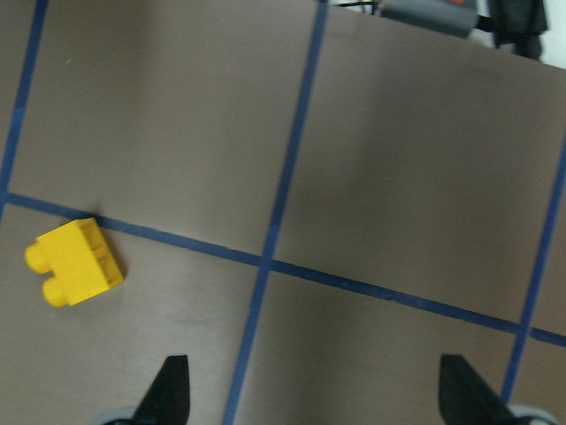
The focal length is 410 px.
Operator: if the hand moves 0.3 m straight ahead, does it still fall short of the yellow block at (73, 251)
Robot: no
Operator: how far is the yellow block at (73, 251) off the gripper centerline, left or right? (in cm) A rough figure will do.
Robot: 20 cm to the left, roughly.
